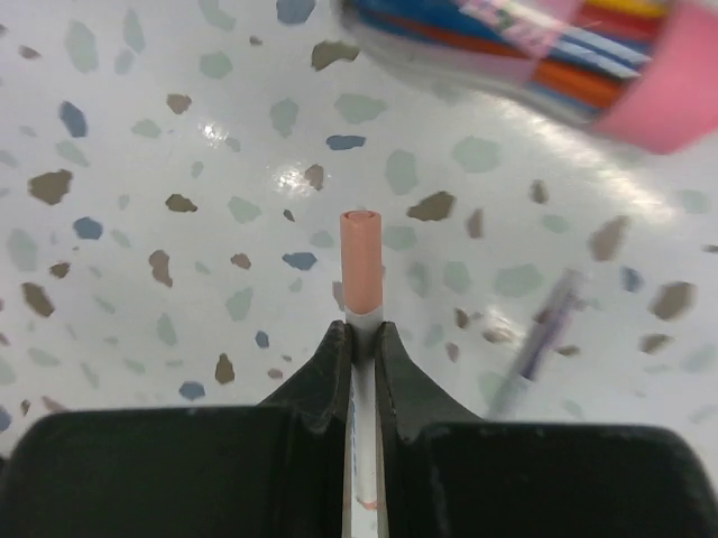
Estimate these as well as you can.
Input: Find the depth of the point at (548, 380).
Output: 21.1 centimetres
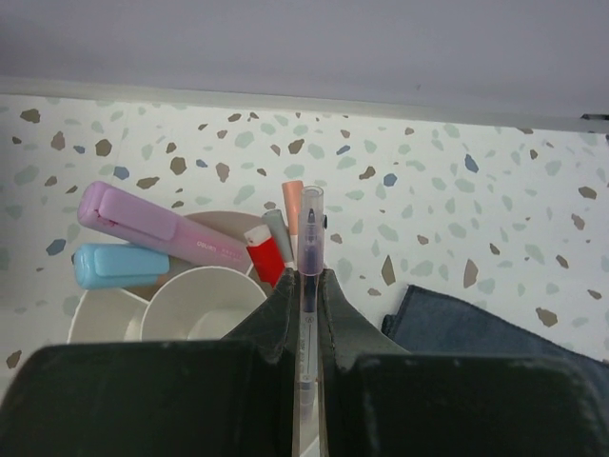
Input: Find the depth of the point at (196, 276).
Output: 18.8 centimetres
